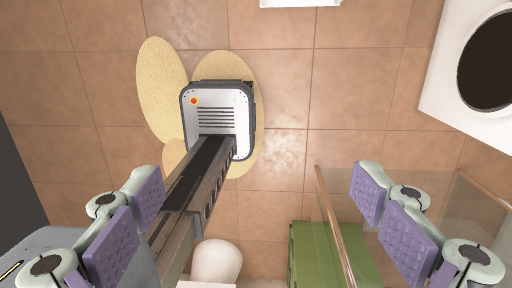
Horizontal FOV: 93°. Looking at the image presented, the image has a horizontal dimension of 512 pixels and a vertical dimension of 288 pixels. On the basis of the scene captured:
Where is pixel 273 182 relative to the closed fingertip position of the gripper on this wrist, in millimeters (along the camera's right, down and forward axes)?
(129, 265, 1659)

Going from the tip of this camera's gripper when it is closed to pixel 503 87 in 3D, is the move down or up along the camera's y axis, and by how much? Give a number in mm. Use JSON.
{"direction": "up", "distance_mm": 231}

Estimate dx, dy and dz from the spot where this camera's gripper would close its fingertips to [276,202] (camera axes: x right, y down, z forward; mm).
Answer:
(157, 430, 1726)

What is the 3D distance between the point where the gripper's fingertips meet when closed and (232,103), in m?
1.23

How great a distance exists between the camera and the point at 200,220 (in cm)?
78.8

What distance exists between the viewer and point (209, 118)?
1.38m

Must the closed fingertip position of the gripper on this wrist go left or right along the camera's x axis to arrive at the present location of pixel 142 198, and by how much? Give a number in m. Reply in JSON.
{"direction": "left", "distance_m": 0.053}

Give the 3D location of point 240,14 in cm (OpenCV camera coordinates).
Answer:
(-8.8, -73.7, 137.9)

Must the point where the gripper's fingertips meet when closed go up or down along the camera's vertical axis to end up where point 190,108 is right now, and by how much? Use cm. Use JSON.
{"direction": "up", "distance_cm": 22.0}

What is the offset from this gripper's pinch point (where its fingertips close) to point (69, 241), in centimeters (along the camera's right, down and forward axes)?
(-32.7, 15.1, 28.5)

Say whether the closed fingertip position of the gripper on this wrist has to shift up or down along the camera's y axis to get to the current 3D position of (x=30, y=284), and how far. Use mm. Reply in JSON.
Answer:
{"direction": "down", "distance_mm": 20}

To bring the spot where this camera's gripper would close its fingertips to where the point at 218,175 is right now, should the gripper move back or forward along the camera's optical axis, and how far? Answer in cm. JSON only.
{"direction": "forward", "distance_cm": 89.3}

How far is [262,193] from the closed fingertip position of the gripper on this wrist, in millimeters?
1742

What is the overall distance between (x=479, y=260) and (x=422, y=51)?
5.467 ft

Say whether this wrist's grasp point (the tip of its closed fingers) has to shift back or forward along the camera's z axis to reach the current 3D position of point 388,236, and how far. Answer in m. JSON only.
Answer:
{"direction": "back", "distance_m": 0.036}

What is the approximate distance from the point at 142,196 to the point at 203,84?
1274 mm

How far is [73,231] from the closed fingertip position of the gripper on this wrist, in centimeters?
47.8

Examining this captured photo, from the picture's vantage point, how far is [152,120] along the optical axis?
5.503 ft

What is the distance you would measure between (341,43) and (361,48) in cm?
11.9

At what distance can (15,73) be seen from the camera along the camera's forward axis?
5.355 ft
